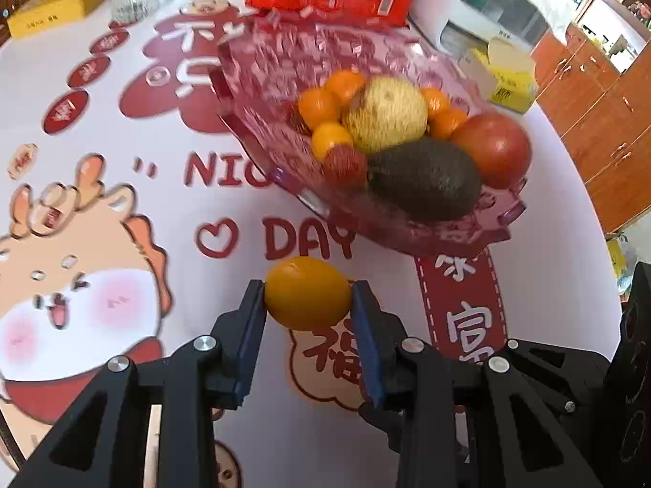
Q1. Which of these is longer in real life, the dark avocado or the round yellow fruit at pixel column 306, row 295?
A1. dark avocado

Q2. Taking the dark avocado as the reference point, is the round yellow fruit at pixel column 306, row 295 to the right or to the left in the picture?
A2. left

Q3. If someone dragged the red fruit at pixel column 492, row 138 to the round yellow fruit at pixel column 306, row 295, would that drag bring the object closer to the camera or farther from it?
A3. closer

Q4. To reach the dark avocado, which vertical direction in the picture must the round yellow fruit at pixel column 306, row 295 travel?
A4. up

